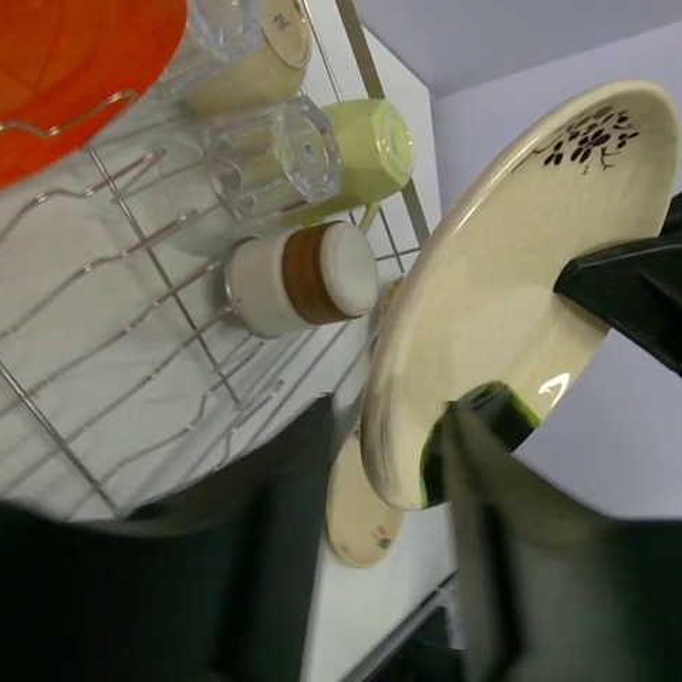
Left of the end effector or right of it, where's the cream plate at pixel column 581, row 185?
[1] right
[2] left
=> [1] right
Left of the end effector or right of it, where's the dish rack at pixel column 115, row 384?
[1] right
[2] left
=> [2] left
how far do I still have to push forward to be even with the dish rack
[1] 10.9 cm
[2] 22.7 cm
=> [1] 10.9 cm
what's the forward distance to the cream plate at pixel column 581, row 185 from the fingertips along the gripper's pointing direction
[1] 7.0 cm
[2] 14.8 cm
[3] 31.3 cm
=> [1] 7.0 cm
